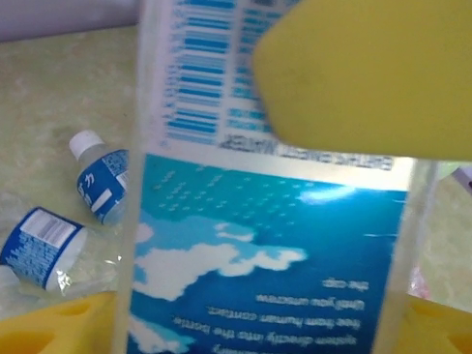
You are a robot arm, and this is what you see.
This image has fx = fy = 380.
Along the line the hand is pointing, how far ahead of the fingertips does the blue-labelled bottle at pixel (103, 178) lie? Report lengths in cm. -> 22.1 cm
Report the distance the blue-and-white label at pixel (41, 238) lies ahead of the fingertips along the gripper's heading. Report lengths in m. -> 0.156 m
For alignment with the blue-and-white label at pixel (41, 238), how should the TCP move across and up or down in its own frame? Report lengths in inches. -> Left 6.3 in and down 4.6 in
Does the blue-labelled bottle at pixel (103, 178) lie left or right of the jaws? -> Left
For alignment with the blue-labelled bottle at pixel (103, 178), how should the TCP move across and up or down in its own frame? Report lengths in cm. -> Left 13.2 cm and down 10.1 cm
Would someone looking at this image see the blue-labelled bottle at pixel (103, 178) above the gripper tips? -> Yes
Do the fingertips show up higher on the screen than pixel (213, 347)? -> Yes
